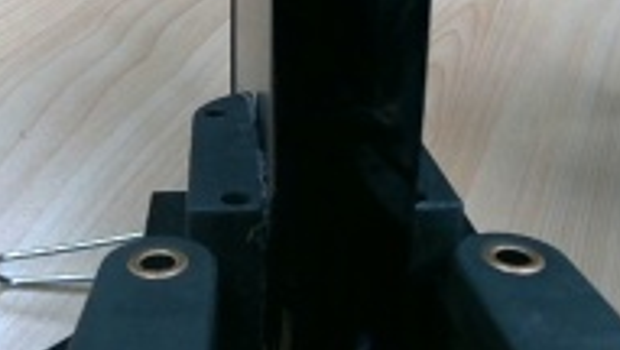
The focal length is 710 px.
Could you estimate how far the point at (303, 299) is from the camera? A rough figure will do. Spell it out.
Seven centimetres.

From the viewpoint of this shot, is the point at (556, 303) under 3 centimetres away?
No.

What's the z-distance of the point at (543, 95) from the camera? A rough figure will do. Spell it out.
Thirty-six centimetres.

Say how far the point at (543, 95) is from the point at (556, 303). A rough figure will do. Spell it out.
Thirty centimetres.

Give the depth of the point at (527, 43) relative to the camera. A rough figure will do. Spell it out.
Thirty-nine centimetres.

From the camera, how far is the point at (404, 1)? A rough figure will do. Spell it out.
Seven centimetres.

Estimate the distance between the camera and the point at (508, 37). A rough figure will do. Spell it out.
Thirty-nine centimetres.

